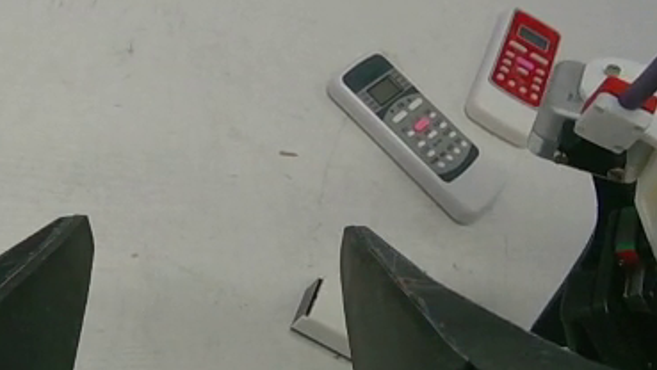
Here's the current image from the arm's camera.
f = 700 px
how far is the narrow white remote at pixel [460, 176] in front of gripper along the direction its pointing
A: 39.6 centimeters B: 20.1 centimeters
B: 20.1 centimeters

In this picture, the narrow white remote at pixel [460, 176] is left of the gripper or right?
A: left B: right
B: right

